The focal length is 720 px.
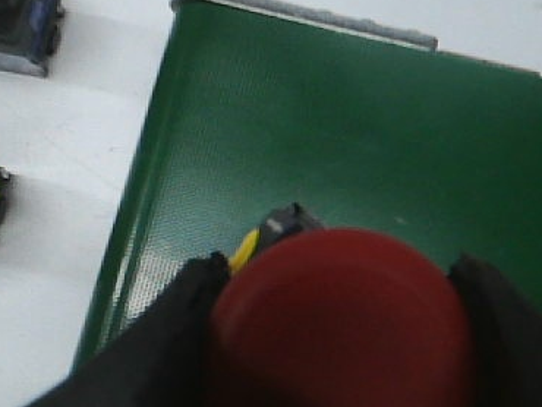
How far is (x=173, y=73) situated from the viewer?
0.678 ft

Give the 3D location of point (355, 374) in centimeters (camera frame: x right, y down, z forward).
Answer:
(1.2, 2.3, 10.0)

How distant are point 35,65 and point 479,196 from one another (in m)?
0.161

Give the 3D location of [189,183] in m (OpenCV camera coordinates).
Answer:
(-0.022, -0.006, 0.200)

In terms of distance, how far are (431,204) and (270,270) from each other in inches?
4.23

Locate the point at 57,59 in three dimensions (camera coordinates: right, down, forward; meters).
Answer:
(-0.080, -0.055, 0.277)

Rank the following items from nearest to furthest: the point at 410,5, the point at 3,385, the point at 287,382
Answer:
the point at 287,382
the point at 3,385
the point at 410,5

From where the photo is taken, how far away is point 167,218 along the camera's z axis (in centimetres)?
19.8

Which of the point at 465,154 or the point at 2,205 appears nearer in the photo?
the point at 465,154

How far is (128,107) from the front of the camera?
0.900 feet

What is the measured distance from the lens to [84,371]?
8.8 centimetres

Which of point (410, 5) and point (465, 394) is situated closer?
point (465, 394)

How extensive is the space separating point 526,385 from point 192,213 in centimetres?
12.5

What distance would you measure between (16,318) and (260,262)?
180mm

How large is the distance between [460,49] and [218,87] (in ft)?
0.405

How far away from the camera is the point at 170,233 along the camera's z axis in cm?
19.7

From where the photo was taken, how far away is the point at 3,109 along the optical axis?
0.273 m

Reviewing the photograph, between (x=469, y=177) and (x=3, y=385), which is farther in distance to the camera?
(x=3, y=385)

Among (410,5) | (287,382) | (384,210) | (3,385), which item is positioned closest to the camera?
(287,382)

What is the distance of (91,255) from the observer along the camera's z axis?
0.265 meters

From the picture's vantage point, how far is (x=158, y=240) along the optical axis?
0.646ft

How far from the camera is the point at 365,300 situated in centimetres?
10.0
